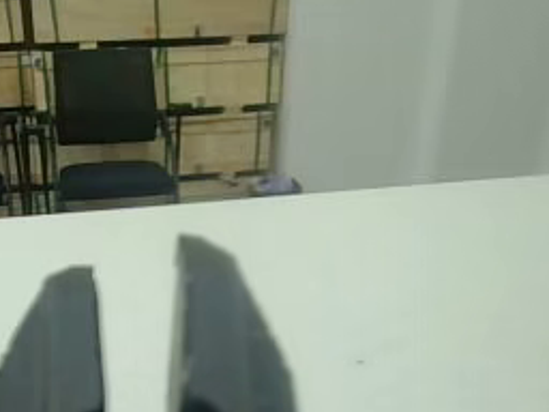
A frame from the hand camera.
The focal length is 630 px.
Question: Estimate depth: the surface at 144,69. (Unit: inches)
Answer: 102.2

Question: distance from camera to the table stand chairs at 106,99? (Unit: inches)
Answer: 100.1

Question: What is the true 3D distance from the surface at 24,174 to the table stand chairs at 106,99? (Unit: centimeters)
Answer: 43.9

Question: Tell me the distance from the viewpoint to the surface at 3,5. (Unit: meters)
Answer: 2.614

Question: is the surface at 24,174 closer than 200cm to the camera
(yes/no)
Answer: No

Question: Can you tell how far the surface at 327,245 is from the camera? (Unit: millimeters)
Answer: 600

